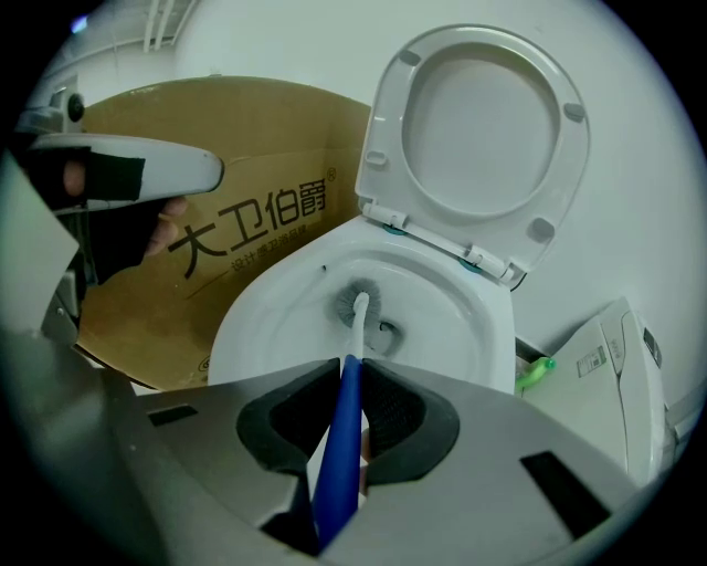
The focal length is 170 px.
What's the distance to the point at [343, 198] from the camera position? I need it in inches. 17.0 inches
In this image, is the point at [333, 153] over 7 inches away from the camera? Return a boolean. true
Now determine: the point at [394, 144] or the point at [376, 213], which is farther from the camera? the point at [376, 213]
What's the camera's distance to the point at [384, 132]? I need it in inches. 8.6 inches
